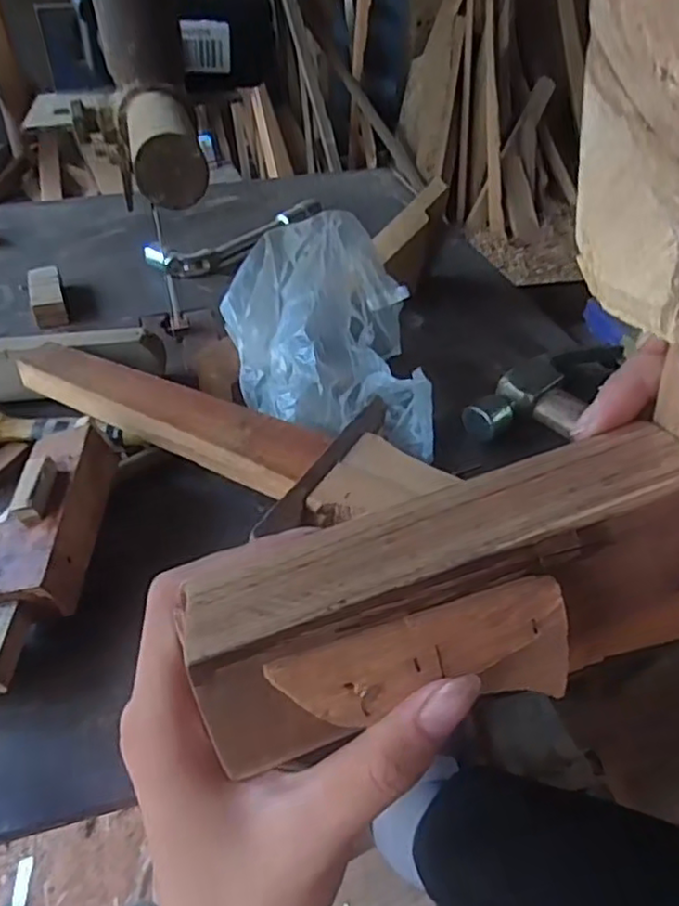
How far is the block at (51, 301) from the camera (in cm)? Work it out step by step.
Edge pixels: (39, 267), (53, 328)
True size: about 5.4 cm
Size in the image = sqrt((53 - 39)^2 + (328 - 267)^2) = 63 px
Focal length: about 660 px
Distance = focal length * true size / size in the image = 660 * 5.4 / 63 = 56.6 cm
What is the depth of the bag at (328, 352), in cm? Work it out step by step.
Edge pixels: (330, 210), (331, 434)
True size: about 14.6 cm
Size in the image = sqrt((331 - 330)^2 + (434 - 210)^2) = 224 px
Distance = focal length * true size / size in the image = 660 * 14.6 / 224 = 43.0 cm
